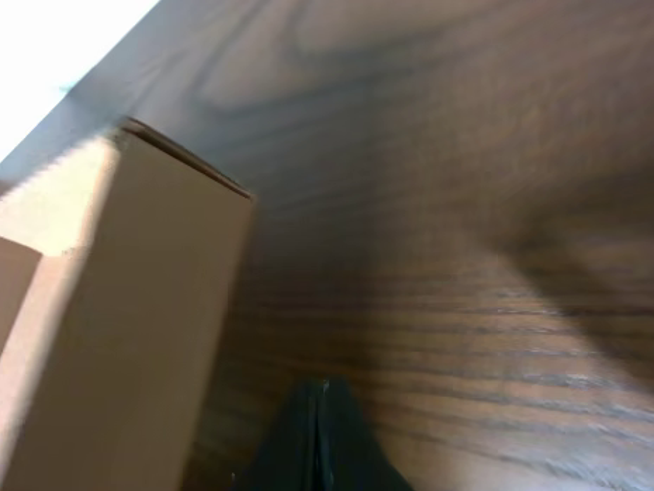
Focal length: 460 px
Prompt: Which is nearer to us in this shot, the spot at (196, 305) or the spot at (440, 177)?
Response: Closer: the spot at (196, 305)

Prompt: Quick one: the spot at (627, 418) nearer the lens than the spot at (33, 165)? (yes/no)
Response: yes

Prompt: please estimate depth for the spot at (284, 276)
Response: Depth: 20.6 cm.

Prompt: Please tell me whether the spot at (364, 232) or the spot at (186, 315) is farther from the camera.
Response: The spot at (364, 232), I'd say.

